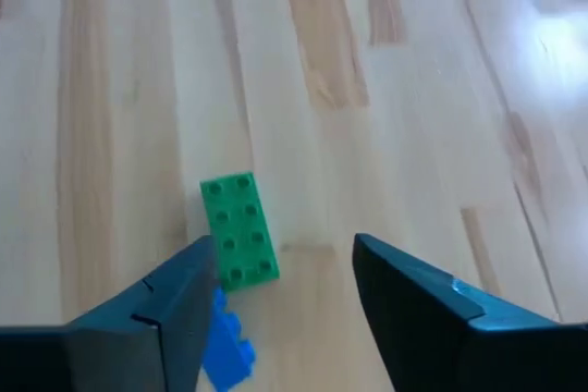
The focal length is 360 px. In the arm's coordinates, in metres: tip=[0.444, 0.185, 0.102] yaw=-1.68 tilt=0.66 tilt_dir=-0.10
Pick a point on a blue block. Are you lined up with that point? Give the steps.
Blue block: at (230, 354)
Spot straight below the gripper: (280, 273)
Offset right in the picture ≈ -0.025 m
Offset up in the picture ≈ -0.038 m
Picture right, in the arm's axes = (cos(yaw), sin(yaw)) = (cos(-1.68), sin(-1.68)) = (-0.109, -0.994)
Picture up, in the arm's axes = (-sin(yaw), cos(yaw)) = (0.994, -0.109)
Move = offset right · picture right + offset up · picture up = -0.025 · (-0.109, -0.994) + (-0.038) · (0.994, -0.109) = (-0.035, 0.029) m
Goal = tip + move = (0.444, 0.185) + (-0.035, 0.029) = (0.409, 0.214) m
Distance to move = √((-0.035)² + 0.029²) = 0.045 m
Lined up (within 0.02 m)? 0.045 ≥ 0.02, so no
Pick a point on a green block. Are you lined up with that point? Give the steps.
Green block: at (248, 268)
Spot straight below the gripper: (280, 273)
Offset right in the picture ≈ -0.017 m
Offset up in the picture ≈ 0.002 m
Picture right, in the arm's axes = (cos(yaw), sin(yaw)) = (cos(-1.68), sin(-1.68)) = (-0.109, -0.994)
Picture up, in the arm's axes = (-sin(yaw), cos(yaw)) = (0.994, -0.109)
Move = offset right · picture right + offset up · picture up = -0.017 · (-0.109, -0.994) + 0.002 · (0.994, -0.109) = (0.004, 0.017) m
Goal = tip + move = (0.444, 0.185) + (0.004, 0.017) = (0.448, 0.202) m
Distance to move = √(0.004² + 0.017²) = 0.017 m
Lined up (within 0.02 m)? 0.017 < 0.02, so yes
